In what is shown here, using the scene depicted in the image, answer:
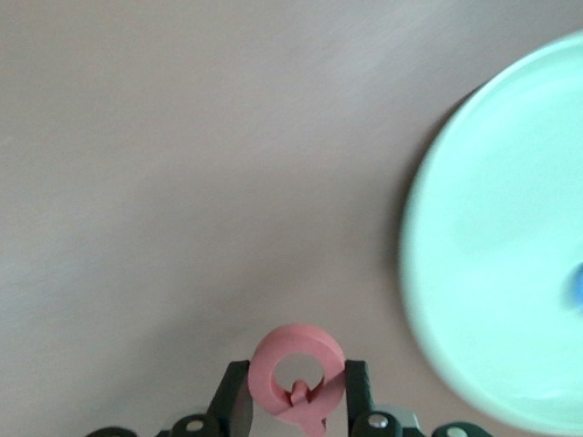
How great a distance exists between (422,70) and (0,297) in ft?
0.81

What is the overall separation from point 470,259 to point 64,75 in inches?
8.74

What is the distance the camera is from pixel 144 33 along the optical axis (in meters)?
0.22

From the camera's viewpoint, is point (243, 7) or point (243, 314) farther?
point (243, 314)

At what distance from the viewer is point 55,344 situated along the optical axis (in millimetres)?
249

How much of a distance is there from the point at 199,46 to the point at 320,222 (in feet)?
0.34

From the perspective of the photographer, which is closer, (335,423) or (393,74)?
(393,74)

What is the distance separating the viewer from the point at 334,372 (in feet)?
0.50

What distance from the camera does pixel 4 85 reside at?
8.95 inches

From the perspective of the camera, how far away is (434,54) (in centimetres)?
21.8

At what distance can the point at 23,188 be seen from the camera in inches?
9.27

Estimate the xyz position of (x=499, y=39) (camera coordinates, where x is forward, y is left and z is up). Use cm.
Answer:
(21.5, -10.3, 8.9)

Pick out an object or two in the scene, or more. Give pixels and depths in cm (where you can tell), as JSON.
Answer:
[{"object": "pink letter", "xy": [297, 375]}, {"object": "pale green plate", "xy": [500, 290], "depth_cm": 23.2}]

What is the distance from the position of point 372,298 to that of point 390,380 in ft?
0.16

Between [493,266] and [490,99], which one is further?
[493,266]

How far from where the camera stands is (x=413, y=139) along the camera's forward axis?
8.84 inches

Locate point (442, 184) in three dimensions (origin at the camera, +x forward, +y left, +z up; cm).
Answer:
(21.9, -7.5, 1.7)

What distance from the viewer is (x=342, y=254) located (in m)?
0.23
